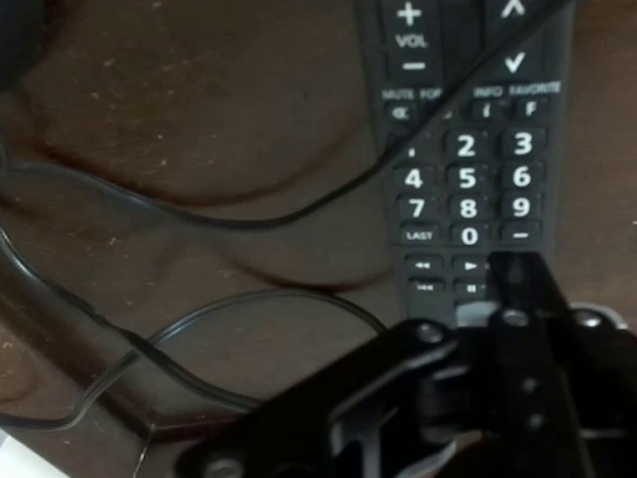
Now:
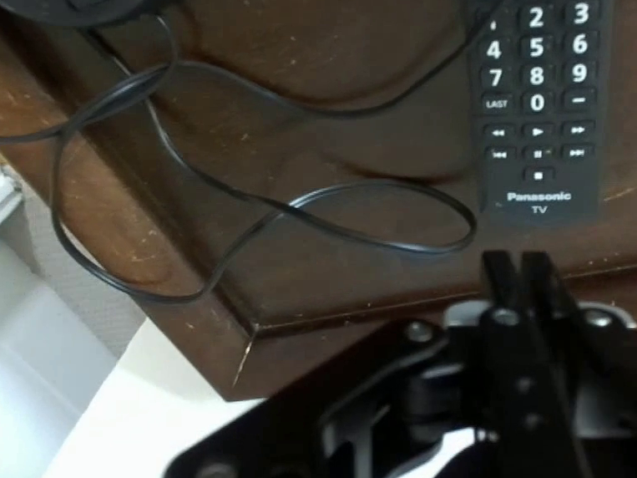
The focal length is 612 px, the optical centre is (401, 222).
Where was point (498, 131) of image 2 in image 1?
[423, 264]
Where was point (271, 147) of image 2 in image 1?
[149, 251]
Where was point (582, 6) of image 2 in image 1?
[524, 135]
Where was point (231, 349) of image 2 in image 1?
[121, 460]
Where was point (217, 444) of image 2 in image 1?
on the gripper
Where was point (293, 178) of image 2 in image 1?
[176, 286]
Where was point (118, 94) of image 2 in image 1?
out of view
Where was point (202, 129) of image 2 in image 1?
[59, 230]
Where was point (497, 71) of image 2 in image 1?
[418, 201]
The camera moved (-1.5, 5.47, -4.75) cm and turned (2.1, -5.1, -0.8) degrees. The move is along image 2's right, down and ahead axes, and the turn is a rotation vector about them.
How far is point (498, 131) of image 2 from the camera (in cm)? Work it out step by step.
Same point in image 1: (423, 264)
Lens distortion: small
Without the rotation = (423, 264) rotated by (-2.1, 5.1, 0.8) degrees = (477, 288)
Shift in y = 288 - 131 = 157 px
Pixels from centre = 288 - 222 = 66 px
Depth = (focal length · move down - pixels from centre · move ahead) / shift = (612 · 5.47 - 66 · (-4.75)) / 157 = (3347.64 - (-313.5)) / 157 = 3661.14 / 157 = 23.3 cm
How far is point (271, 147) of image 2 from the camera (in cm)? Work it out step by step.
Same point in image 1: (149, 251)
Lens distortion: small
Without the rotation = (149, 251) rotated by (-2.1, 5.1, 0.8) degrees = (210, 269)
Shift in y = 269 - 147 = 122 px
Pixels from centre = 269 - 222 = 47 px
Depth = (focal length · move down - pixels from centre · move ahead) / shift = (612 · 5.47 - 47 · (-4.75)) / 122 = (3347.64 - (-223.25)) / 122 = 3570.89 / 122 = 29.3 cm
